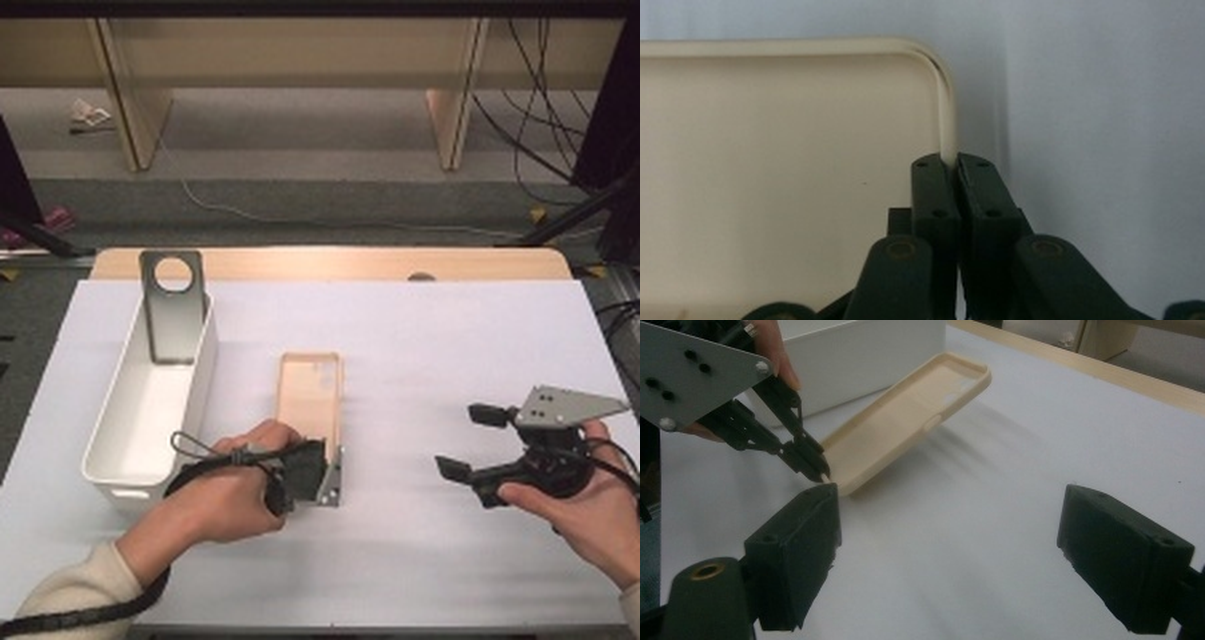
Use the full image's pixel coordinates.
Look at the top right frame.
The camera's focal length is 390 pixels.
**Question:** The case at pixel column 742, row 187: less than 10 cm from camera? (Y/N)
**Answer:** N

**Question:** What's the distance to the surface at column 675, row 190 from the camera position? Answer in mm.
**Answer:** Looks like 150 mm.

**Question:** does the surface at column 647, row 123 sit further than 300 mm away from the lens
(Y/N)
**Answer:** N

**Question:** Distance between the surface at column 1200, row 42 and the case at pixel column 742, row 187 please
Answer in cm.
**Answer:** That's roughly 15.3 cm.

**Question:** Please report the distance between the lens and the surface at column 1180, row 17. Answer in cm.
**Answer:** Its depth is about 10.8 cm.

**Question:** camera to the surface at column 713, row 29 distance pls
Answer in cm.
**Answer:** Its depth is about 16.4 cm.

